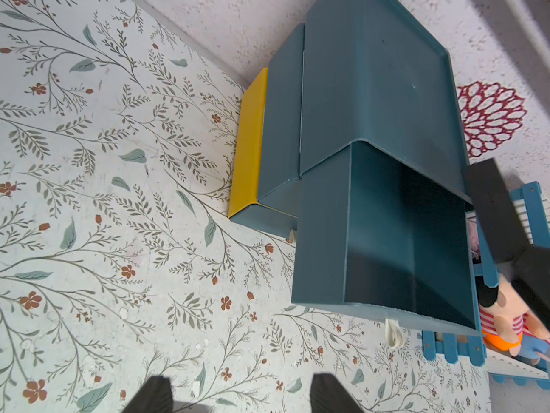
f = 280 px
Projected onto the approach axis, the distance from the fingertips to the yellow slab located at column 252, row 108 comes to 37.5 centimetres.
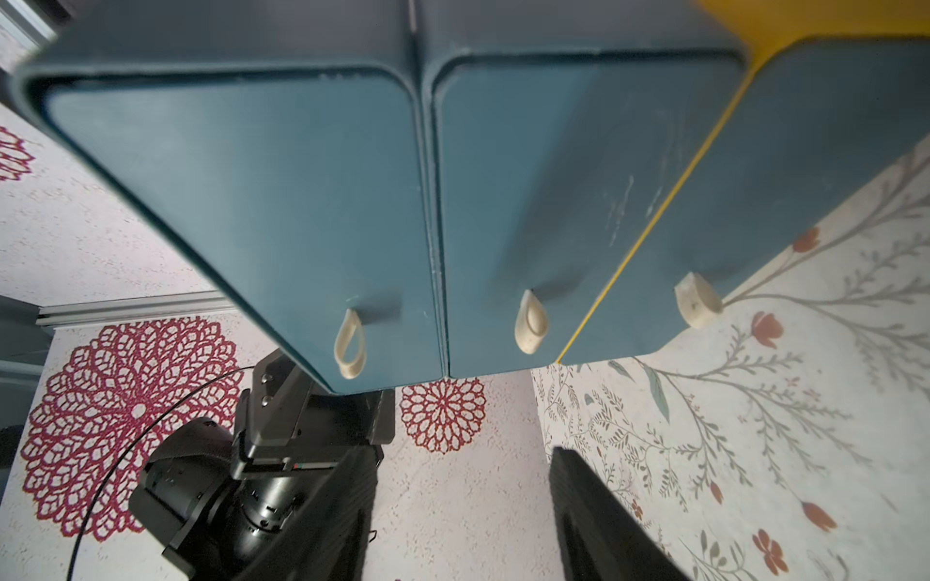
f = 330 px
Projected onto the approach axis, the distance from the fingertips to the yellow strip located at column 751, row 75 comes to 2.3 centimetres.
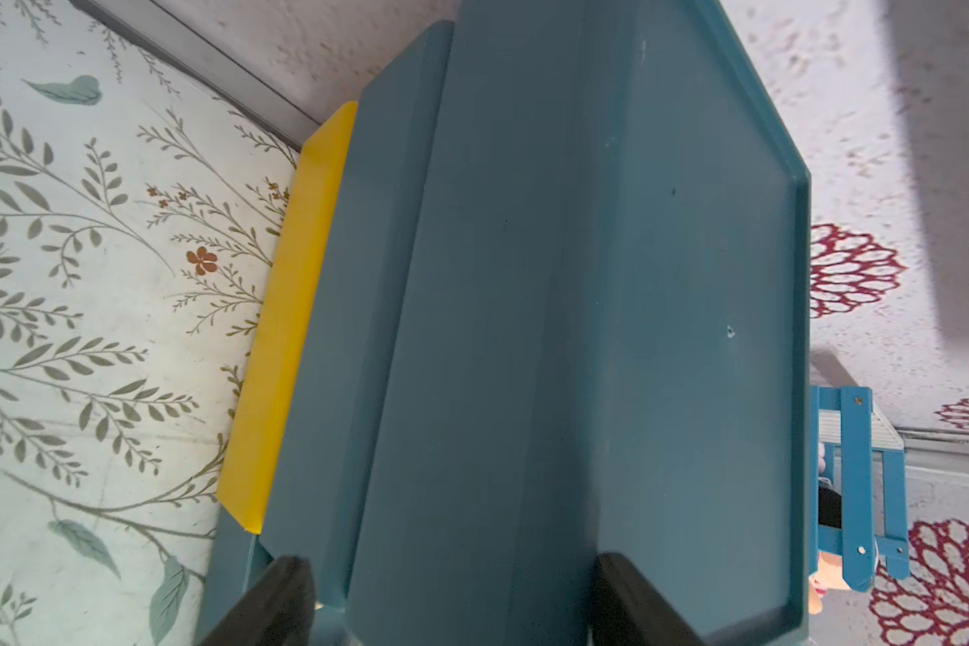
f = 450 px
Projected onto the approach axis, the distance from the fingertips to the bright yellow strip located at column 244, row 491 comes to 8.9 centimetres.
